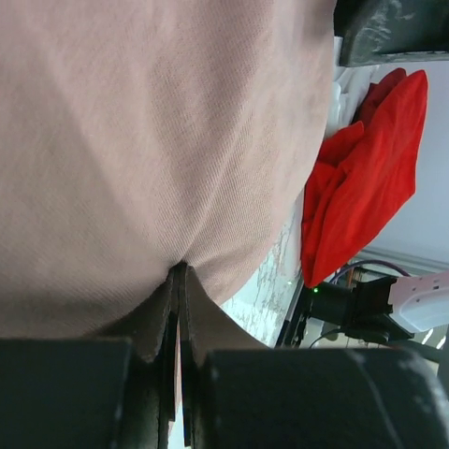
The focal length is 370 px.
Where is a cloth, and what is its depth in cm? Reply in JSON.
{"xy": [362, 178], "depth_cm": 39.1}
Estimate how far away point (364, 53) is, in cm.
13.5
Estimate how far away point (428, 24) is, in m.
0.15
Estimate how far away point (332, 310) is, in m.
0.56
